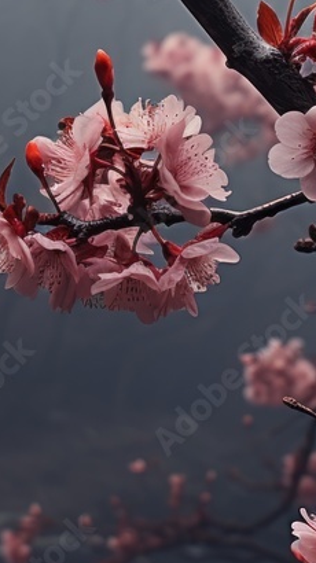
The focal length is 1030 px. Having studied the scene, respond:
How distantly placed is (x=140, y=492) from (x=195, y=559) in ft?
0.66

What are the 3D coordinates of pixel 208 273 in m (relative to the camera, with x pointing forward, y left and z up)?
(0.49, -0.02, 0.00)

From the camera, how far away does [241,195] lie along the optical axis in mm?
2542

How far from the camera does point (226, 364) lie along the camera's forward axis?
245 cm

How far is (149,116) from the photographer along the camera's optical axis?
50 centimetres

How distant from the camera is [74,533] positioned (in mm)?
2263

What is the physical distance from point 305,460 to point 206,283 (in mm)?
1186

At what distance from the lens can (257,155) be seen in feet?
8.21

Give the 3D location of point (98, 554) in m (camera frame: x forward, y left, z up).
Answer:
(2.28, 0.13, -0.58)

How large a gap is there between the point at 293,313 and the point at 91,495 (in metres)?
0.64

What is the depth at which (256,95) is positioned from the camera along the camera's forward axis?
2.24 meters

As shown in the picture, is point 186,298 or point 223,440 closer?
point 186,298

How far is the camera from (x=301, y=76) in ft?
1.49

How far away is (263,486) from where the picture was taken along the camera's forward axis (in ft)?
7.01

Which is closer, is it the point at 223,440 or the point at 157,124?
the point at 157,124

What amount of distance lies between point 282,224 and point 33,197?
631 millimetres

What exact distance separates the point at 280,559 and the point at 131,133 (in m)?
1.66

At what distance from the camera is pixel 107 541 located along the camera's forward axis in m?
2.22

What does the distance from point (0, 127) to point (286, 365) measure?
0.85 metres

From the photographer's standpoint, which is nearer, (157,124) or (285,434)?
(157,124)

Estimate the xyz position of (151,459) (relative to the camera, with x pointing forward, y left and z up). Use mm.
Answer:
(2352, 12, -398)
